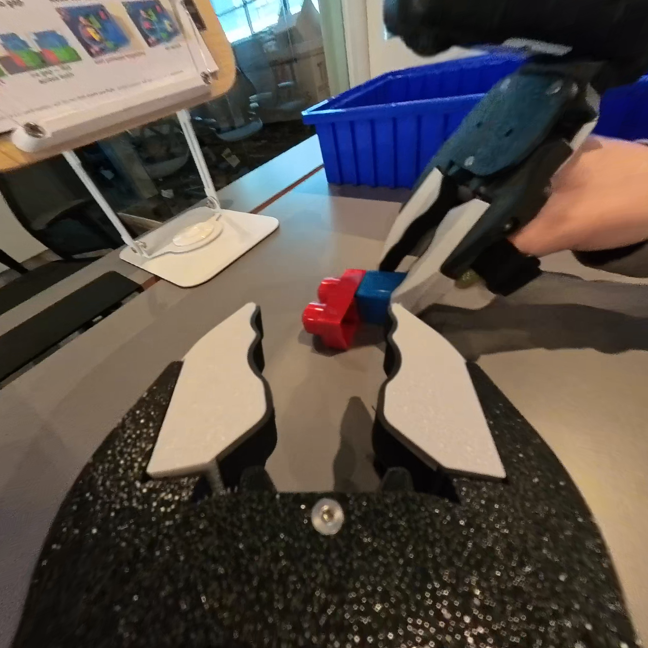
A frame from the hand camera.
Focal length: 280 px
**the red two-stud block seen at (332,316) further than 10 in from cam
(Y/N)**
N.

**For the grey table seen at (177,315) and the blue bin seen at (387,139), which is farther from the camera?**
The blue bin.

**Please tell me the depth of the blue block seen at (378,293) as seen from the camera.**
20.6 cm.

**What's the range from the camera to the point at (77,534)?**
5.0 cm.

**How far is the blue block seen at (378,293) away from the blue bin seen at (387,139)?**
27.4 cm.

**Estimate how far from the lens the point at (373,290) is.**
20.9 cm.

